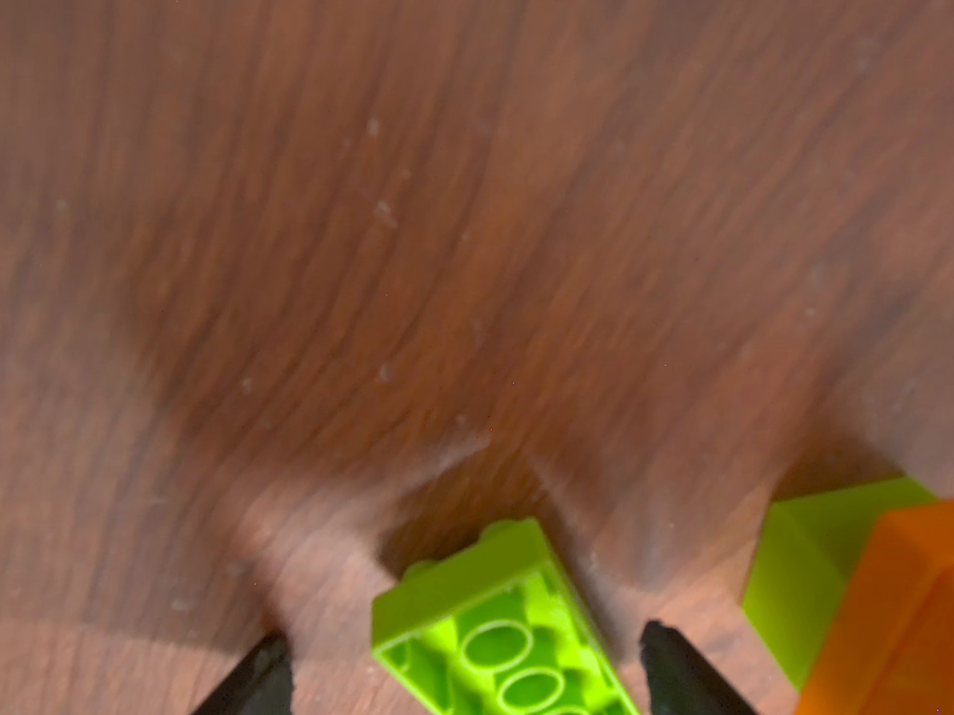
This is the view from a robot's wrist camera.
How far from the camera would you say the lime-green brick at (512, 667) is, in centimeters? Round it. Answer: 9 cm
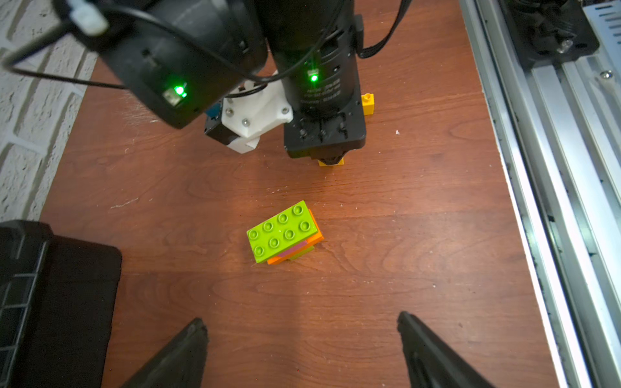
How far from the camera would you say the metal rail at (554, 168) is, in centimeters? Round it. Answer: 23 cm
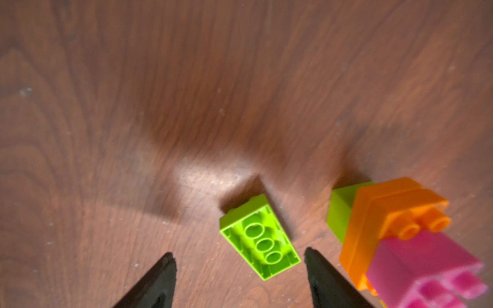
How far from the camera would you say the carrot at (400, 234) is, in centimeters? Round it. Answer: 8 cm
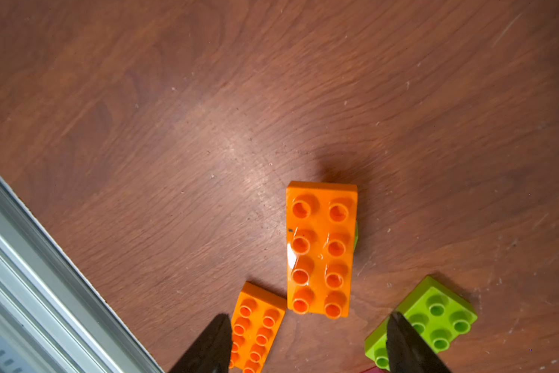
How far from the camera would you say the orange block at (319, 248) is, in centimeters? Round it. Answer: 12 cm
